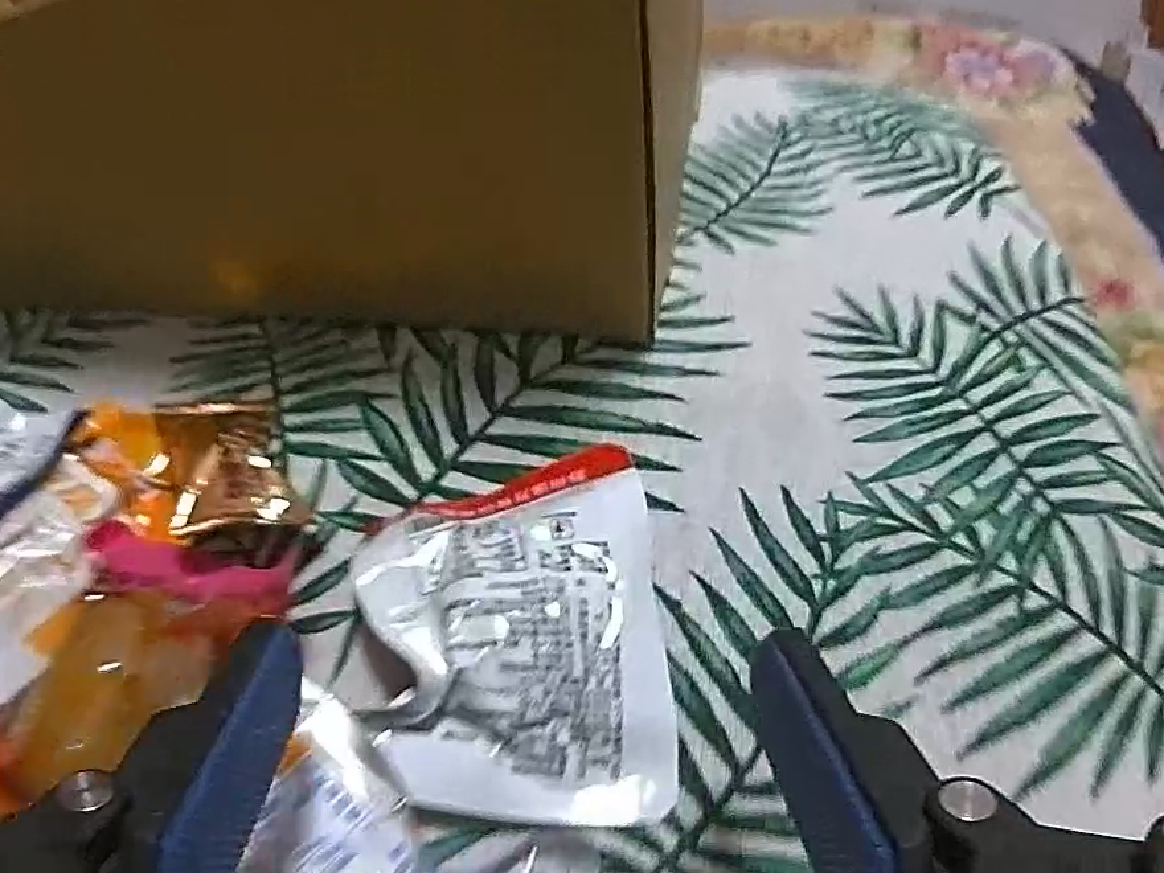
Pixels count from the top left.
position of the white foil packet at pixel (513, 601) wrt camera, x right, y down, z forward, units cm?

(-0.2, 3.7, 16.0)

